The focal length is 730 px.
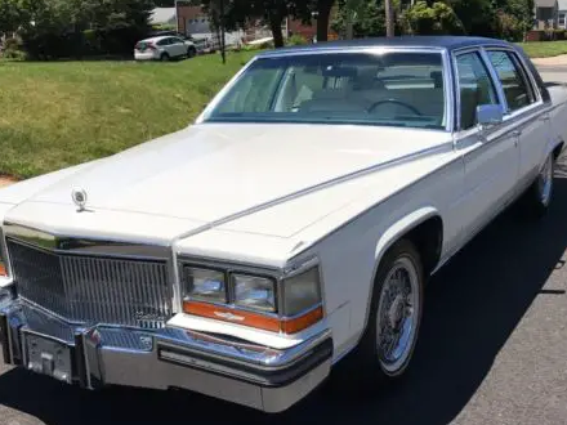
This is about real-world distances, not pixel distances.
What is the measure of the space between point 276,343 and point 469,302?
8.00ft

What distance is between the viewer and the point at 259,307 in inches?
106

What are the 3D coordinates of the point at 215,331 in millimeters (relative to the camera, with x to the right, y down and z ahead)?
(-252, 444, 2728)

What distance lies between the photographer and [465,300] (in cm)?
476

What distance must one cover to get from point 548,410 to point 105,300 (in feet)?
6.81

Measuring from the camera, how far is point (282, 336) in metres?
2.67

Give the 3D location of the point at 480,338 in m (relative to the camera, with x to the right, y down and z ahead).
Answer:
(1.13, 0.72, 4.19)

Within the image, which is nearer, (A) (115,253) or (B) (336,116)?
(A) (115,253)

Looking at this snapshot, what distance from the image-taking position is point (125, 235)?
2868 millimetres

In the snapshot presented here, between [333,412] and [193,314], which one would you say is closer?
[193,314]

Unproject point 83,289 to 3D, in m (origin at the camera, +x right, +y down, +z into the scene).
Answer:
(-0.83, 0.32, 3.03)

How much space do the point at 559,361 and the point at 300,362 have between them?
1893 millimetres

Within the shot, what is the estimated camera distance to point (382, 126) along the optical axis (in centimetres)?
428

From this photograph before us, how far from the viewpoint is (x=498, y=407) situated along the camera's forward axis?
11.2 feet

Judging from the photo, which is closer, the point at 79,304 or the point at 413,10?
the point at 79,304

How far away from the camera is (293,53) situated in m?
4.91

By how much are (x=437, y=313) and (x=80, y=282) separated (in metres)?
2.39

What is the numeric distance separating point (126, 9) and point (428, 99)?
153 feet

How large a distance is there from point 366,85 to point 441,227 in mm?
1146

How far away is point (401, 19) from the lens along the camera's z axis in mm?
37378

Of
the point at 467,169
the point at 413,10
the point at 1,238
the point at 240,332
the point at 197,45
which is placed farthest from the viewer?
the point at 197,45

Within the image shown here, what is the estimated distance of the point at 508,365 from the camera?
3850mm

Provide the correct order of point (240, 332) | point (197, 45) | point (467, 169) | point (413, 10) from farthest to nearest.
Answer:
1. point (197, 45)
2. point (413, 10)
3. point (467, 169)
4. point (240, 332)
